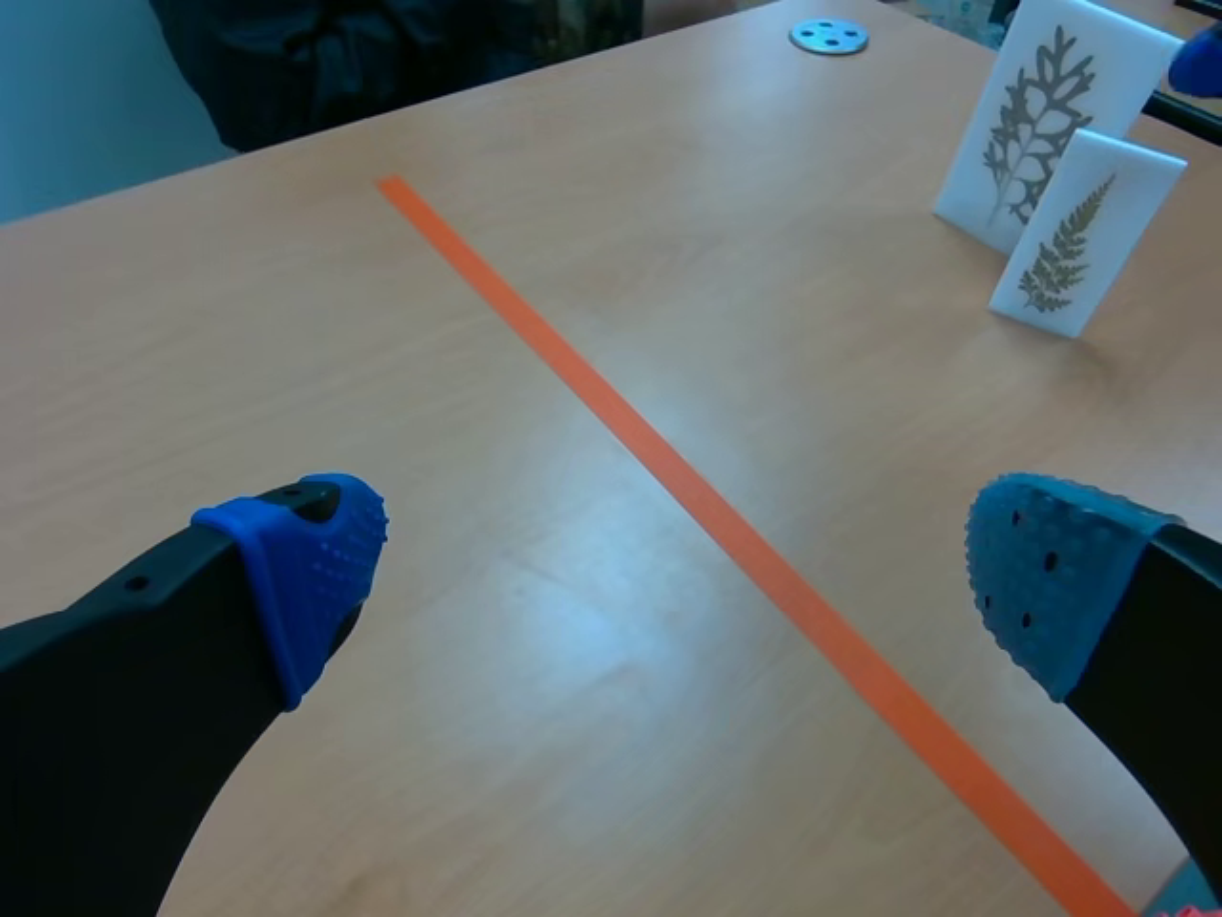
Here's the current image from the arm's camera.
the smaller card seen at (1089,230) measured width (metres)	0.057
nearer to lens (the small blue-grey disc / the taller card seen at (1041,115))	taller card
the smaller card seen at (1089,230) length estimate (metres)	0.113
